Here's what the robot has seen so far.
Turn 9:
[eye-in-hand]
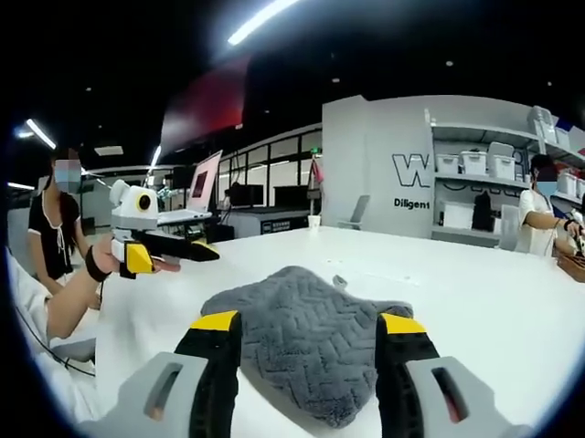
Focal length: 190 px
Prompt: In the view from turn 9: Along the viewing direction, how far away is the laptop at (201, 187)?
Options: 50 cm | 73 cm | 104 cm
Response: 73 cm

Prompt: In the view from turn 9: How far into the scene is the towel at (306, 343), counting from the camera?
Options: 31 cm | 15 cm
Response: 15 cm

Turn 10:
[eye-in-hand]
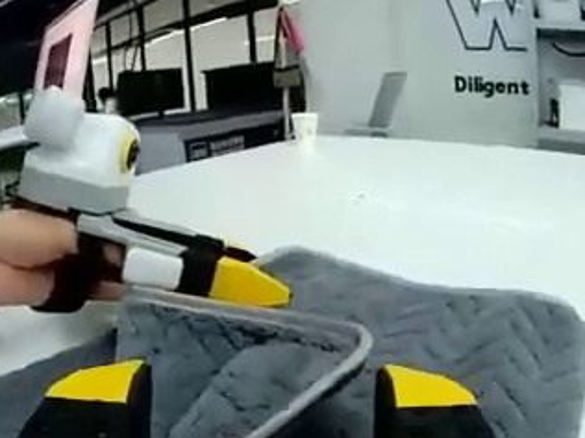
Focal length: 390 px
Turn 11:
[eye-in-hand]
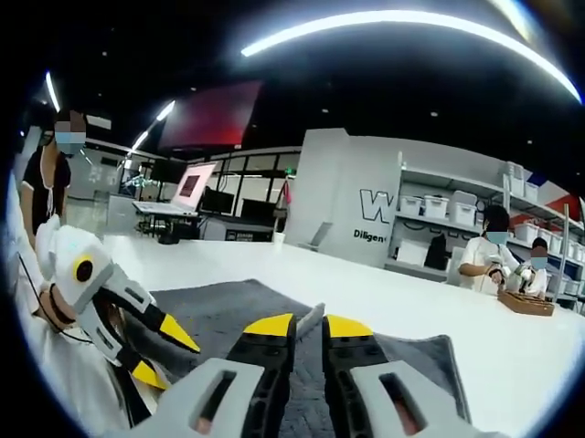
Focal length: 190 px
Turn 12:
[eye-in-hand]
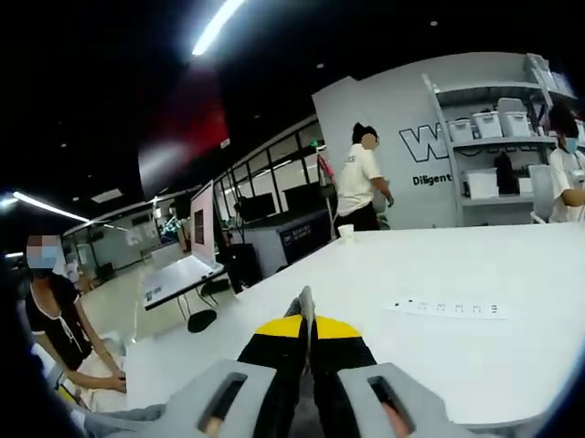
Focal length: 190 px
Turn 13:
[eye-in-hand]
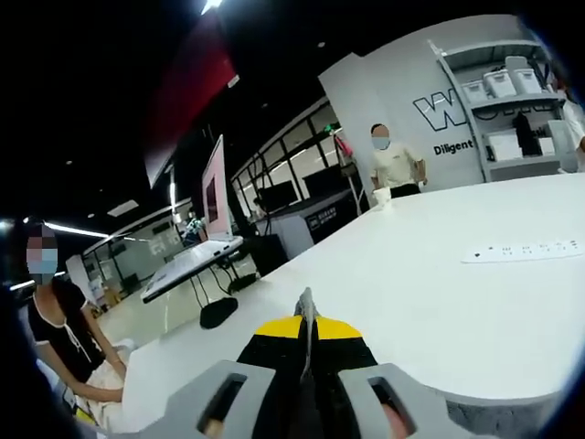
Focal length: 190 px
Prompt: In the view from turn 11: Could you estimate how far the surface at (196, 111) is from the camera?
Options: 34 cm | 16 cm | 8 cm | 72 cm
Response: 72 cm

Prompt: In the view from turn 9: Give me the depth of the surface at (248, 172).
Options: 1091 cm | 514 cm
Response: 514 cm

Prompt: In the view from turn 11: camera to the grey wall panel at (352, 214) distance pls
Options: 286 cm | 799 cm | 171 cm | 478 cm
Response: 286 cm

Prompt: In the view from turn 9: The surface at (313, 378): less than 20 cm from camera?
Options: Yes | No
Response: Yes

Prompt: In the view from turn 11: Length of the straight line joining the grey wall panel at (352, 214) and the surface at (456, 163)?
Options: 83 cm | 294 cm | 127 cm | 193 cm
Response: 193 cm

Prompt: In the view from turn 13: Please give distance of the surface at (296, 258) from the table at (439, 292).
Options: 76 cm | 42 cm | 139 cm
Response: 42 cm

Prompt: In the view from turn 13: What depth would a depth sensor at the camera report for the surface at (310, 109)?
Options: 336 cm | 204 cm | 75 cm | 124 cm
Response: 336 cm

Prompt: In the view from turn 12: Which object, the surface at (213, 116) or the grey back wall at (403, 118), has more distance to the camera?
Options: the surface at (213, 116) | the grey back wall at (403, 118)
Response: the grey back wall at (403, 118)

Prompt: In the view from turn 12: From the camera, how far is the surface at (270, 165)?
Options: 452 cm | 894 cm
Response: 452 cm

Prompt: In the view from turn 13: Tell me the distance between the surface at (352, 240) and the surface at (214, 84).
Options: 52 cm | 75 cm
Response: 52 cm

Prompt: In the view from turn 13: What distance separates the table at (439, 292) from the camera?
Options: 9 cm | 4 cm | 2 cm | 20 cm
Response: 20 cm

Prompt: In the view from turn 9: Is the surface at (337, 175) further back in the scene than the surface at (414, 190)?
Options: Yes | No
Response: Yes

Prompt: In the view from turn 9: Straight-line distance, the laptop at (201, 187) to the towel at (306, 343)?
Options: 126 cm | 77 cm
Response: 77 cm

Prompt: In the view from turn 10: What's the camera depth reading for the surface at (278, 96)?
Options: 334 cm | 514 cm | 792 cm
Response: 334 cm

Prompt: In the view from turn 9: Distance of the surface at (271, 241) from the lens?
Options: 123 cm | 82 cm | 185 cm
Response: 82 cm

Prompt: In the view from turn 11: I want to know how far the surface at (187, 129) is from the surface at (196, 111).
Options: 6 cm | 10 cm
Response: 10 cm

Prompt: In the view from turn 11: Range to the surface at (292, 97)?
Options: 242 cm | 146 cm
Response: 242 cm

